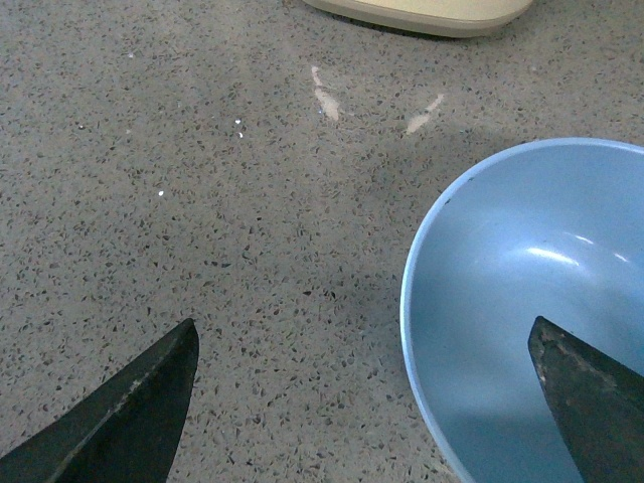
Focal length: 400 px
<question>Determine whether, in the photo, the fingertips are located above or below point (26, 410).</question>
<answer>Above</answer>
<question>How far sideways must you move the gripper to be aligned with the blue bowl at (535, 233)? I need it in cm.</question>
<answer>Right 8.4 cm</answer>
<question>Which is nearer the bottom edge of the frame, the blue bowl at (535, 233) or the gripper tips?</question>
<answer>The gripper tips</answer>
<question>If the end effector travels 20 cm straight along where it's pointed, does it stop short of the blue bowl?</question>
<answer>Nope</answer>
